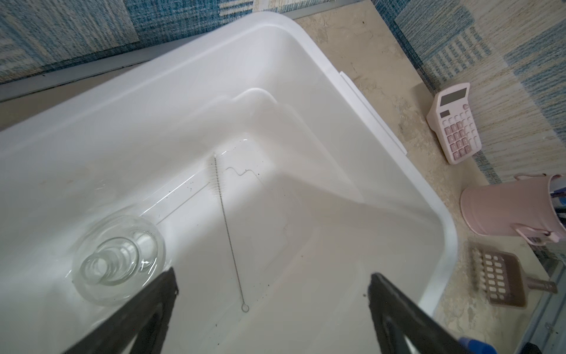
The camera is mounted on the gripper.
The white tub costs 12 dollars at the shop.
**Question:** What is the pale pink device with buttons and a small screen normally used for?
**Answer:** Doing arithmetic

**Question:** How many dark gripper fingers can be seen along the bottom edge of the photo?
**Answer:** Two

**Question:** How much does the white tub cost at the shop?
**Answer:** 12 dollars

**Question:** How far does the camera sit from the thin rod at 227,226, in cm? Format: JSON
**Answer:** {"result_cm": 27.1}

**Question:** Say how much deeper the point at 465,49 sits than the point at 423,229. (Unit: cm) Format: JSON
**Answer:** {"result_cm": 26.3}

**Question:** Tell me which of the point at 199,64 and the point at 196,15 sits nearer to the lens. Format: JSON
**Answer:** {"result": "point at 199,64"}

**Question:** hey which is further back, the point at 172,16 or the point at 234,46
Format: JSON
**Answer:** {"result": "point at 172,16"}

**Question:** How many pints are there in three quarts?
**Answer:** There are six pints in three quarts.

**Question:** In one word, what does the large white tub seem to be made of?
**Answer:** Plastic

